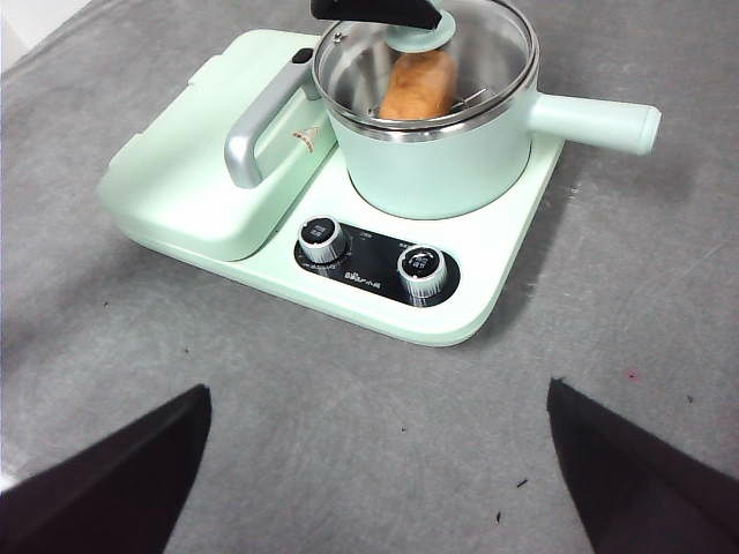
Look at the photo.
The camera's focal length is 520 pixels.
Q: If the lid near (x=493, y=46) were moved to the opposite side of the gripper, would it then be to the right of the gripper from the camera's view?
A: no
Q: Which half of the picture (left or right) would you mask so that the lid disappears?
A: right
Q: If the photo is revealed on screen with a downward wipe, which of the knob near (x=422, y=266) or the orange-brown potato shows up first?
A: the orange-brown potato
